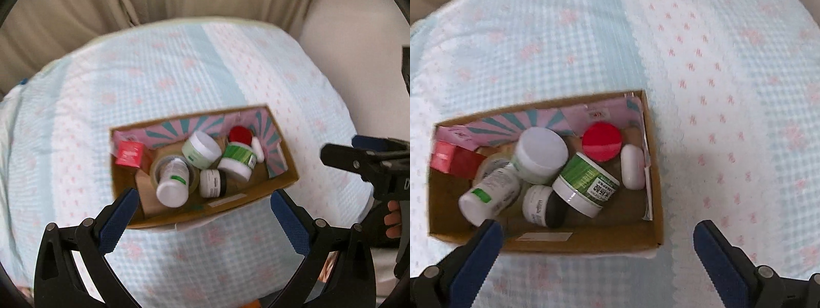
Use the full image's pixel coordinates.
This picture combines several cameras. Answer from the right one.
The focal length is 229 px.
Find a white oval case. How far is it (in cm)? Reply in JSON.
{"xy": [632, 167], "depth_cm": 26.8}
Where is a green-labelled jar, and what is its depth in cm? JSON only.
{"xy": [586, 184], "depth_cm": 24.6}
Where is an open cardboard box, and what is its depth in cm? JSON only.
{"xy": [596, 244], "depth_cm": 21.3}
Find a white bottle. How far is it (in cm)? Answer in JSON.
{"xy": [491, 190], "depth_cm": 25.8}
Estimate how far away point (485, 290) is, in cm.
30.0
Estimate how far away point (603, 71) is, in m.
0.34
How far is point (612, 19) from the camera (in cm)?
35.7
